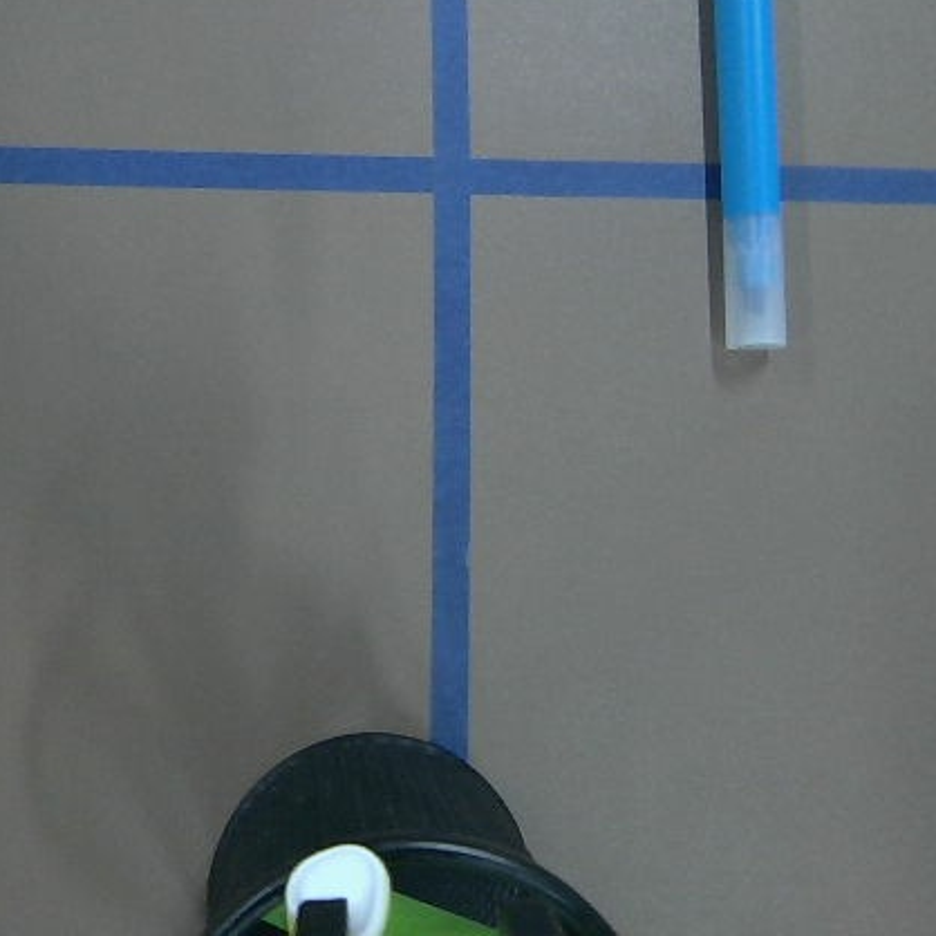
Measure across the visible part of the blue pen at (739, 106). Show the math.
Physical size: about 1.4 cm
Opposite edges: (719, 107), (775, 105)
Size in the image = sqrt((775 - 719)^2 + (107 - 105)^2) = 56 px
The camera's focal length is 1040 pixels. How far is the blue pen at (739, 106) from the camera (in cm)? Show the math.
Depth = focal length * physical size / size in the image = 1040 * 1.4 / 56 = 26.0 cm
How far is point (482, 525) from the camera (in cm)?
27.6
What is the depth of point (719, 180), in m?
0.287
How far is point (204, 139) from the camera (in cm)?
28.0
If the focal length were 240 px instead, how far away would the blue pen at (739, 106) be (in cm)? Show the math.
Depth = focal length * physical size / size in the image = 240 * 1.4 / 56 = 6.0 cm
